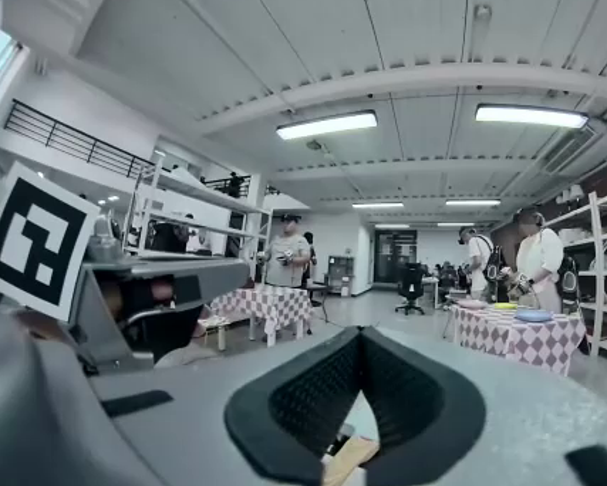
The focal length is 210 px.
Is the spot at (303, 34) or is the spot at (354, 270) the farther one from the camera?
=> spot at (354, 270)
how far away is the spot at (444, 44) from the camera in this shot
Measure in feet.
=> 3.6
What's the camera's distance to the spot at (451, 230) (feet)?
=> 15.3
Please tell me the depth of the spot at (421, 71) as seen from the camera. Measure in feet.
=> 4.5
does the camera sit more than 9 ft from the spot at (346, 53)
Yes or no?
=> no
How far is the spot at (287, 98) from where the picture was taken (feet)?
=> 6.8
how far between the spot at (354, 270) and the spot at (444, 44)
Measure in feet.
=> 17.7
